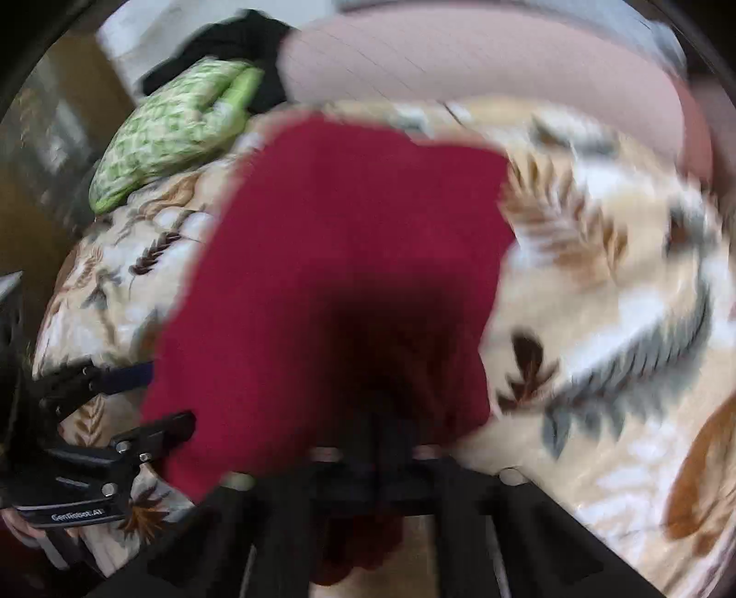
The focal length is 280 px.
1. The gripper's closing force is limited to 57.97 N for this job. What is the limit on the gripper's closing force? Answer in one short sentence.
The closing force is limited to 57.97 N.
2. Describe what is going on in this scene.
A piece of red cloth is spread out on a bed with a leaf-patterned cover, with black robot grippers at the left and bottom of the view. A green patterned item and some black fabric lie near the far edge, and a pink, rounded headboard-like panel is behind them.
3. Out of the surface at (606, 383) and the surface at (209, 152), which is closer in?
The surface at (606, 383) sits closer.
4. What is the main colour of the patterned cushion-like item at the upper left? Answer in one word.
Green
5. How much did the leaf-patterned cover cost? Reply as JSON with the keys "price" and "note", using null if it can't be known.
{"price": null, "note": "The photo does not show what the cover cost, so I can't tell."}
